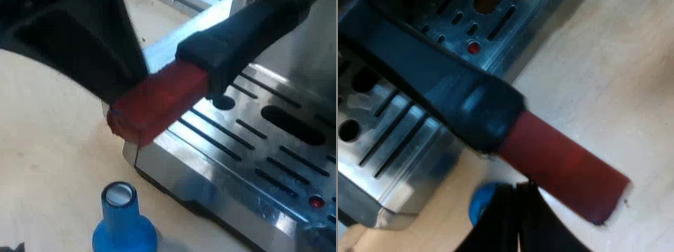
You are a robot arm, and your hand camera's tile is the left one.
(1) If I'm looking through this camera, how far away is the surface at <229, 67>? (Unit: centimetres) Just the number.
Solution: 24.2
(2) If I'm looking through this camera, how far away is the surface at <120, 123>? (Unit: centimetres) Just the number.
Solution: 22.0
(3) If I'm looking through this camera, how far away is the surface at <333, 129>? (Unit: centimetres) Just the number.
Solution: 39.9
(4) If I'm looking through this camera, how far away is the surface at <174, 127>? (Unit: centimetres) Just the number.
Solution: 40.0
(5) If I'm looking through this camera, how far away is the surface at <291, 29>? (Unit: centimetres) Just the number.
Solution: 27.8
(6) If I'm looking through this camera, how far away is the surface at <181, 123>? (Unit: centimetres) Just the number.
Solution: 40.4
